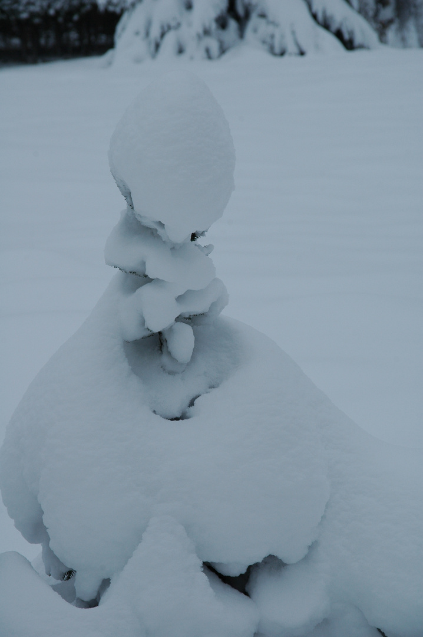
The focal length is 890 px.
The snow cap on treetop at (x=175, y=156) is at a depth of 151.7 cm.
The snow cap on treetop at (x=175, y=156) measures 21.5 cm across.
